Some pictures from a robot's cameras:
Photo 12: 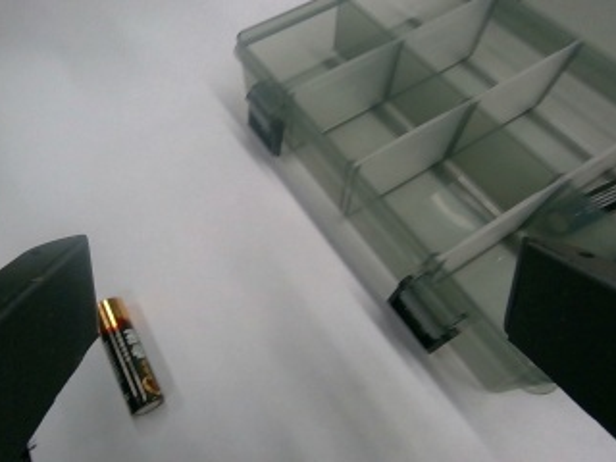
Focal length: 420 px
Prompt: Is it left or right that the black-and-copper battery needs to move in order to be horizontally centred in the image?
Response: Right

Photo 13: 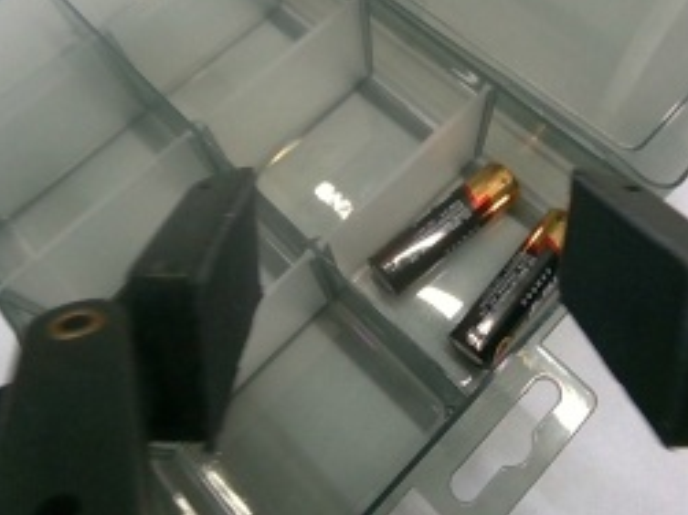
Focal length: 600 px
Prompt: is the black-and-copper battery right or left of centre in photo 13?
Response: Right

